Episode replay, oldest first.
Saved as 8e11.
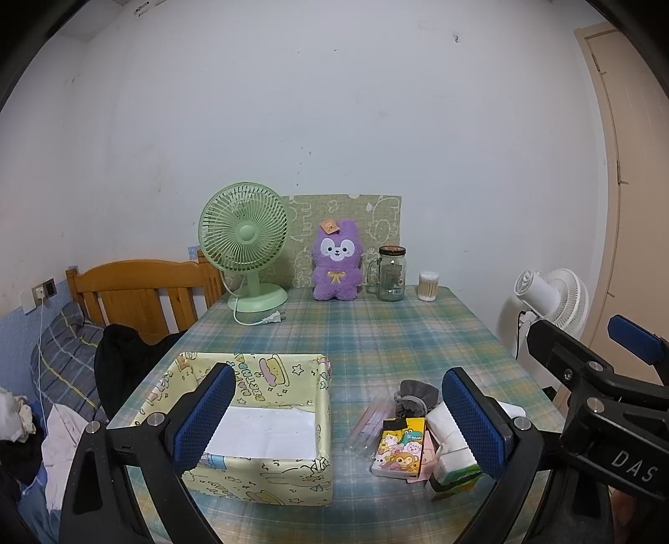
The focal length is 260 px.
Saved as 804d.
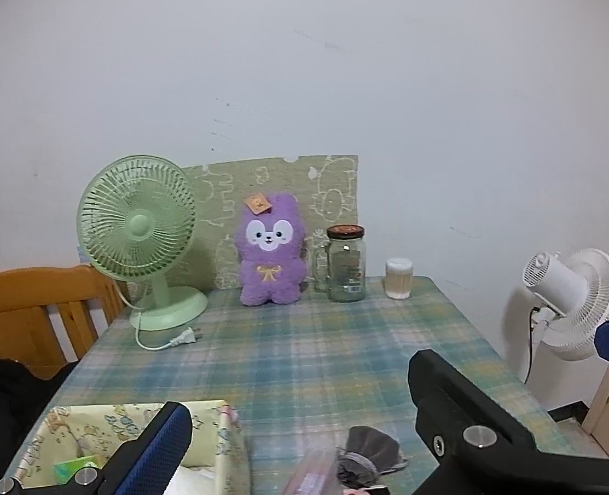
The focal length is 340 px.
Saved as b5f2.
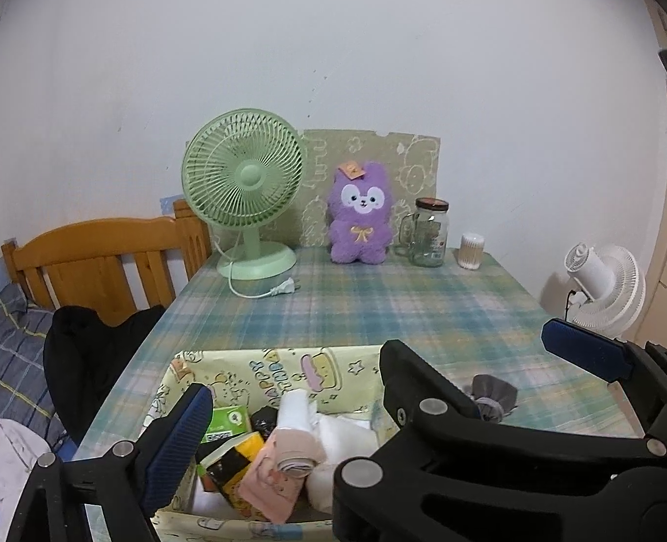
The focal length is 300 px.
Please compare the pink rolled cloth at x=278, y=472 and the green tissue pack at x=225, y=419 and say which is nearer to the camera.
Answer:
pink rolled cloth
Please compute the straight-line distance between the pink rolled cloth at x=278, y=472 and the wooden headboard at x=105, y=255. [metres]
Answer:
0.832
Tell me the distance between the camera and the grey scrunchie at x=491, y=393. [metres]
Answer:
0.269
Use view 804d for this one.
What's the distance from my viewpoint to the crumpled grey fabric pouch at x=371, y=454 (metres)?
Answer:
0.257
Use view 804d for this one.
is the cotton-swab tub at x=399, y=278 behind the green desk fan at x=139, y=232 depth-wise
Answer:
Yes.
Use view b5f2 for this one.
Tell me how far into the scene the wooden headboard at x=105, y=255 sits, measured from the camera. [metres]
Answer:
0.690
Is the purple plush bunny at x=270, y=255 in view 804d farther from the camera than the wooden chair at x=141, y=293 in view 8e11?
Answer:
No.
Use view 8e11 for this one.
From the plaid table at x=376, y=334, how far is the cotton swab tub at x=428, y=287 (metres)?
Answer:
0.246
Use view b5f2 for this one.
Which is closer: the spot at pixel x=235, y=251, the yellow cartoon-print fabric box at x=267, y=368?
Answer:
yellow cartoon-print fabric box at x=267, y=368
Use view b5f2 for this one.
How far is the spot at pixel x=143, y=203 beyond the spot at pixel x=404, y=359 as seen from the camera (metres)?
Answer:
0.570
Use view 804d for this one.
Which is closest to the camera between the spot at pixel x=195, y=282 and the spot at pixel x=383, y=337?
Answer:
spot at pixel x=383, y=337
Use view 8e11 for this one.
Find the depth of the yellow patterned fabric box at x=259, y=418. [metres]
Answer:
0.303
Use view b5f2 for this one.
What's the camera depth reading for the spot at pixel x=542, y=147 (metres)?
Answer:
0.627
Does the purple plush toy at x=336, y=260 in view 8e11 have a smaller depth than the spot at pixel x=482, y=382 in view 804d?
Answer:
No.
